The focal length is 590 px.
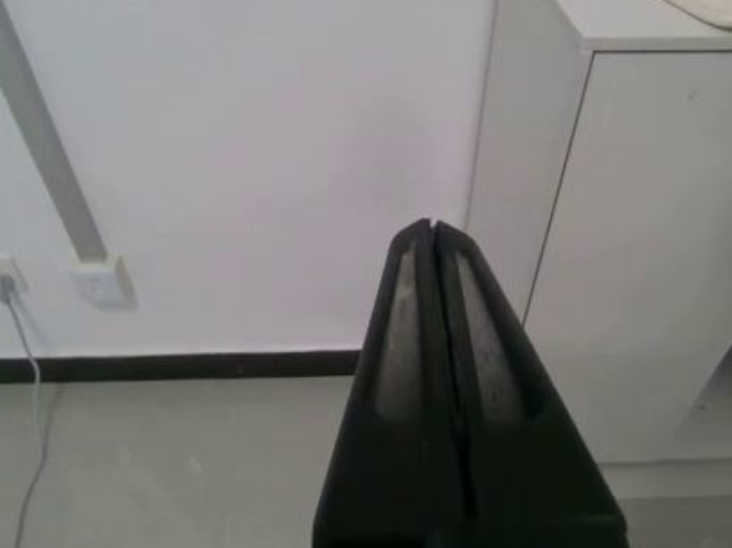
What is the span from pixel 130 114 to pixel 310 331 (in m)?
0.498

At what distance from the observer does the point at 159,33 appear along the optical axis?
0.722 meters

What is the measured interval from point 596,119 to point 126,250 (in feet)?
2.464

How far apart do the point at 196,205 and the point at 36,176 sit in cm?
22.4

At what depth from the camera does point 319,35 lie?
0.733 m

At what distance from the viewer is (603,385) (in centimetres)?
76.2

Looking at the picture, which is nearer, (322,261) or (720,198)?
(720,198)

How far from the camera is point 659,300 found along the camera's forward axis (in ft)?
2.127

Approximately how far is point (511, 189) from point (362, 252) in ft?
1.163

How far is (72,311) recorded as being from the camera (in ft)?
3.402

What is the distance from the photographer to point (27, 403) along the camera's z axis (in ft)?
3.686

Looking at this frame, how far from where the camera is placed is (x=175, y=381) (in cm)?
116.1

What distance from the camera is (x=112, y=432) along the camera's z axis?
1.092 metres

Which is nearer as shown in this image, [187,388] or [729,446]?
[729,446]

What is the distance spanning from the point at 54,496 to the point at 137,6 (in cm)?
81.8

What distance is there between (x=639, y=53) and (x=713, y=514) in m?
0.947

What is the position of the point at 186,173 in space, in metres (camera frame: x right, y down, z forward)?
(-0.265, -0.147, 0.856)

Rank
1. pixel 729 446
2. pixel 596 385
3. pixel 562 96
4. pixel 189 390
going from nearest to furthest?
pixel 562 96 < pixel 596 385 < pixel 729 446 < pixel 189 390

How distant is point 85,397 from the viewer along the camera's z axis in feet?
3.721

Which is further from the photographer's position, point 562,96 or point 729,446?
point 729,446

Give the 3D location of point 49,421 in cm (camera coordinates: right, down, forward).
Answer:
(-59.3, 27.6, 110.2)

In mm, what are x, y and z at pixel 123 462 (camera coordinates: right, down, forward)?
(-438, 339, 1057)

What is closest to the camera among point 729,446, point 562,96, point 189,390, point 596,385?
point 562,96
